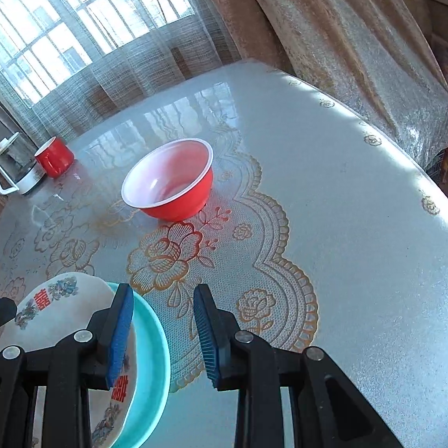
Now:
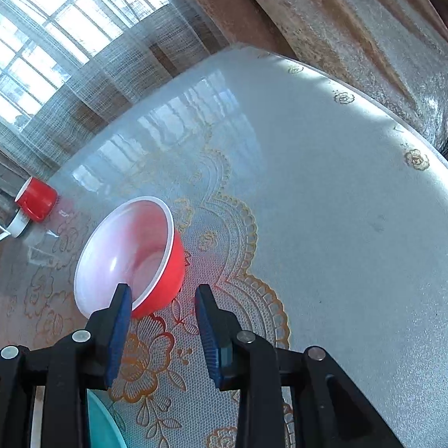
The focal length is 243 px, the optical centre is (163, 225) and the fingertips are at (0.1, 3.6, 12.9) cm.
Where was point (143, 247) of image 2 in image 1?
[178, 175]
